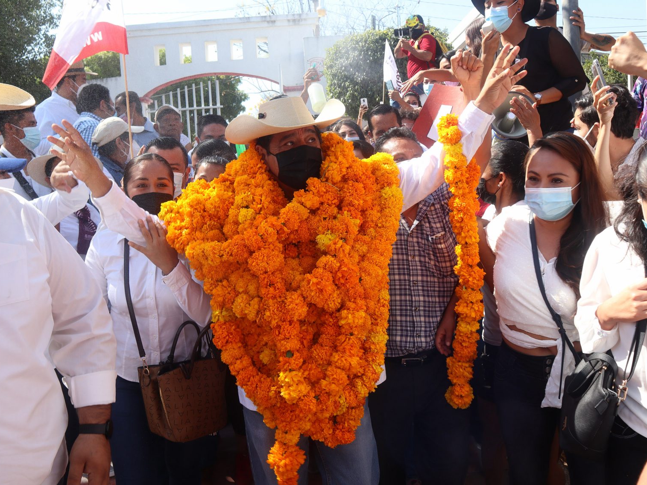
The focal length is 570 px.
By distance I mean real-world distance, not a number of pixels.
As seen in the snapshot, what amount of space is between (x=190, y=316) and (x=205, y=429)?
57 centimetres

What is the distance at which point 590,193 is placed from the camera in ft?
9.60

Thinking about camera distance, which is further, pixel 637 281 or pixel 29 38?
pixel 29 38

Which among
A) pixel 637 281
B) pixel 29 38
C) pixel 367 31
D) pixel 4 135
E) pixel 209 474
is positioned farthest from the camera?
pixel 367 31

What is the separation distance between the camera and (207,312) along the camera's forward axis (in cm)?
290

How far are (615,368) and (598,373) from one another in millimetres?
63

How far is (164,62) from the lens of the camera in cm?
2279

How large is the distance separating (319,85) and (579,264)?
5443mm

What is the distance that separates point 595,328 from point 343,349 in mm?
1047

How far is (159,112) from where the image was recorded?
776 centimetres

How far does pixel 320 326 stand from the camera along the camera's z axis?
8.70 feet

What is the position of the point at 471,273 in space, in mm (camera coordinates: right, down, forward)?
(764, 162, 2922)

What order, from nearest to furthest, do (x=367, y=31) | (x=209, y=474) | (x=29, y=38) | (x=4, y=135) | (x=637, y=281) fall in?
(x=637, y=281)
(x=209, y=474)
(x=4, y=135)
(x=29, y=38)
(x=367, y=31)

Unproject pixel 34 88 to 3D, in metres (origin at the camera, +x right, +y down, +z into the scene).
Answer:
(-8.06, -4.29, 15.76)

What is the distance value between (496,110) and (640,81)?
1.50m

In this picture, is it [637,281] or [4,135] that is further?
[4,135]

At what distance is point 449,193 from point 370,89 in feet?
54.3

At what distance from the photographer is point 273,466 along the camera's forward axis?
8.38 feet

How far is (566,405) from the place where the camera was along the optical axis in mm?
2341

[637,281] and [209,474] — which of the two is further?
[209,474]

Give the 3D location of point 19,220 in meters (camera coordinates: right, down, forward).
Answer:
(-1.10, -0.08, 2.04)

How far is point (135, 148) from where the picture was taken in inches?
256

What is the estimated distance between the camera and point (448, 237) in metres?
3.11
